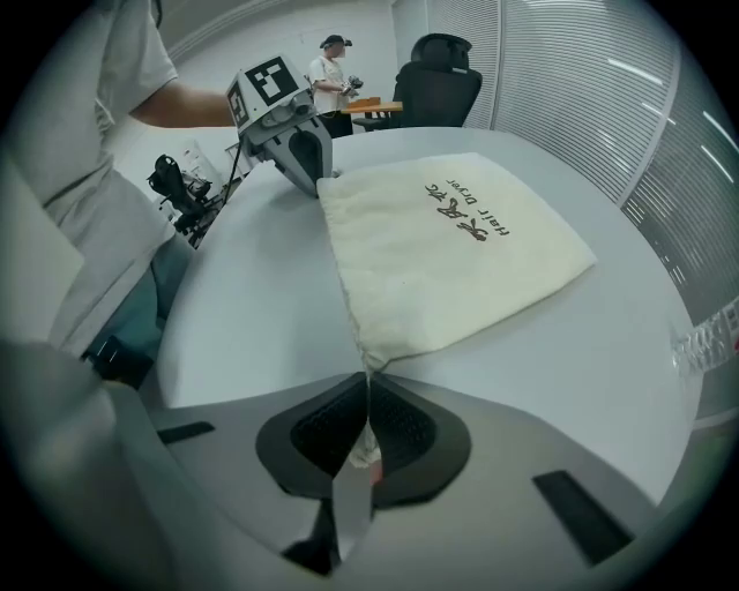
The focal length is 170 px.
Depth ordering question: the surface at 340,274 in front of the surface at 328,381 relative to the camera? No.
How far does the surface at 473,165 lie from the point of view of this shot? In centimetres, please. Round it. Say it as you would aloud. Twenty-two centimetres.
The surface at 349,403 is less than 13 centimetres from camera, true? Yes.
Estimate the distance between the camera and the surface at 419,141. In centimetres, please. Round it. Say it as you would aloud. Thirty-four centimetres.
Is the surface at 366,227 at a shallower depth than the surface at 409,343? No.
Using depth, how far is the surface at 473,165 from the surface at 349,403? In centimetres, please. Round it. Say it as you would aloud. Thirty-five centimetres.
